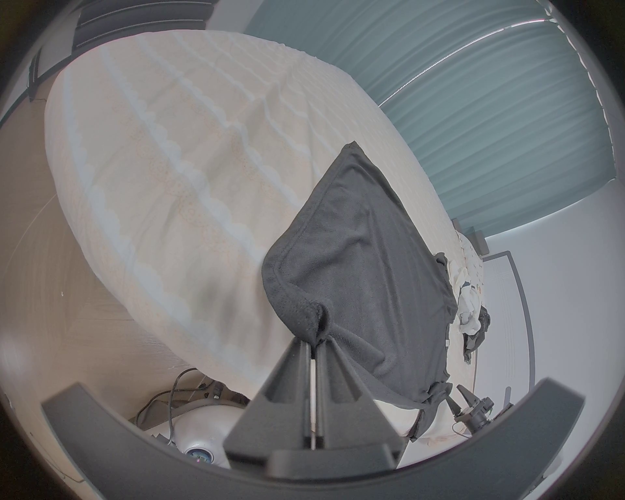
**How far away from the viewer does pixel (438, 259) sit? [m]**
0.440 m from the camera.

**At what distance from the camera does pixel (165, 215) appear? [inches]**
Looks like 3.9 in.

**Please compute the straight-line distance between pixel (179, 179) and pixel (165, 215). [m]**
They're about 0.034 m apart.

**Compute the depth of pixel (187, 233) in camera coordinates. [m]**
About 0.108 m.

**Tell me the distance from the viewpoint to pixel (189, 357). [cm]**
Somewhere near 9.5 cm.

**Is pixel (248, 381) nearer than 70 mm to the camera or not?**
Nope

